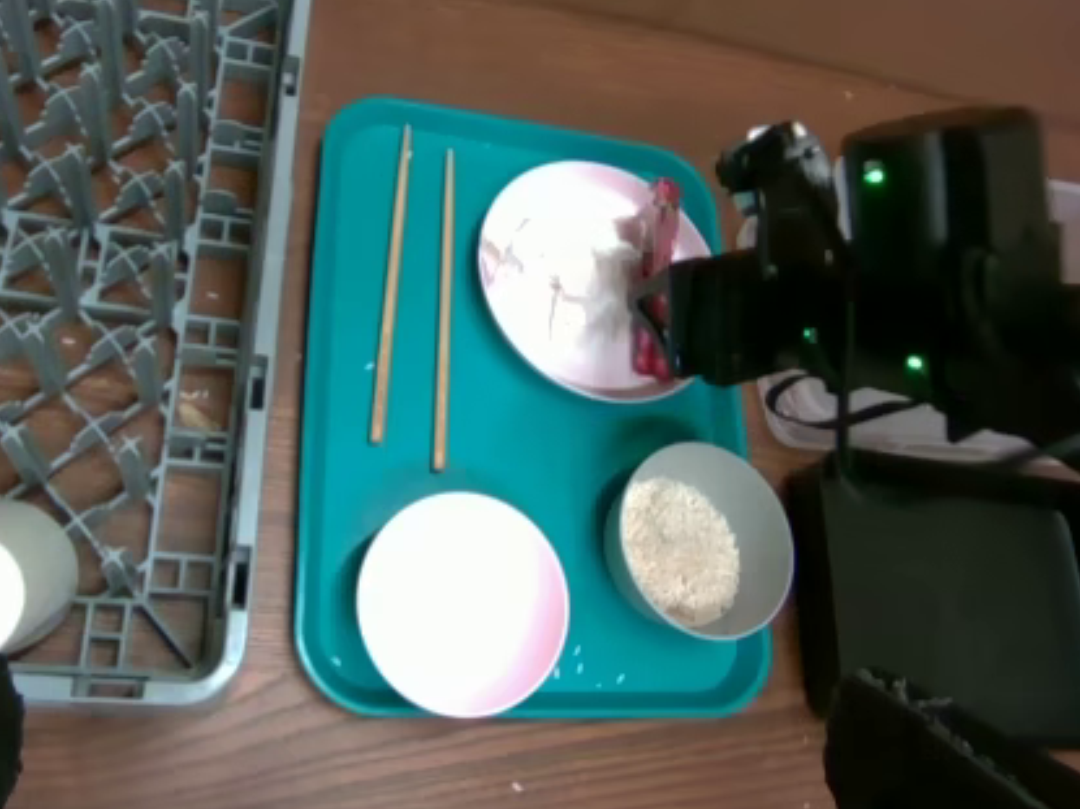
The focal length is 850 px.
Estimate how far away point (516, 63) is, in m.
0.66
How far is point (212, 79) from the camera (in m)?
0.57
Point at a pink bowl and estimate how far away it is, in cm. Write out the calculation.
Location: (461, 594)
Endpoints: (463, 492), (463, 716)
Apparent size = 716 - 492 = 224 px
Actual size ≈ 11.9 cm
Distance = focal length * actual size / apparent size = 850 * 11.9 / 224 = 45.2 cm
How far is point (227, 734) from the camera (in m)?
0.45
